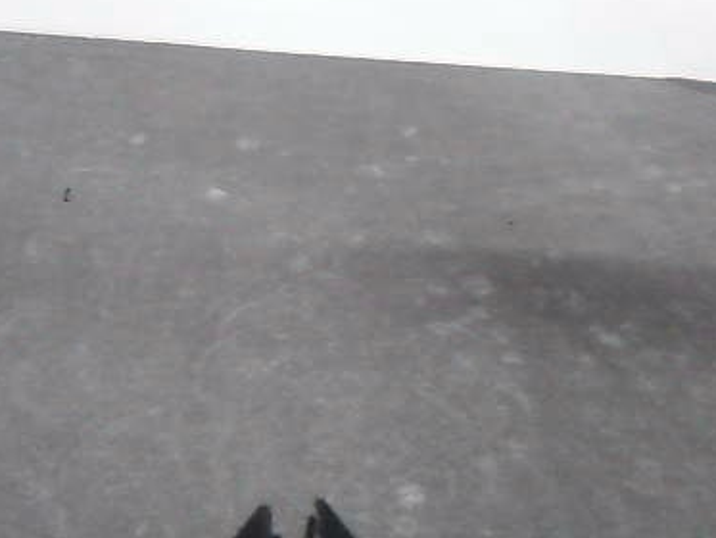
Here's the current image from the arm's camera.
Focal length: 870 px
<question>Does the gap between the lens and the spot at column 482, row 252 exceed 60 cm?</question>
<answer>no</answer>
<question>farther from camera: the spot at column 286, row 110 or the spot at column 359, row 481?</question>
<answer>the spot at column 286, row 110</answer>
<question>Is the spot at column 167, row 218 further back in the scene than the spot at column 50, row 467?</question>
<answer>yes</answer>
<question>Estimate the true distance between the spot at column 359, row 481 and the spot at column 50, row 467.</question>
<answer>roughly 10.3 cm</answer>
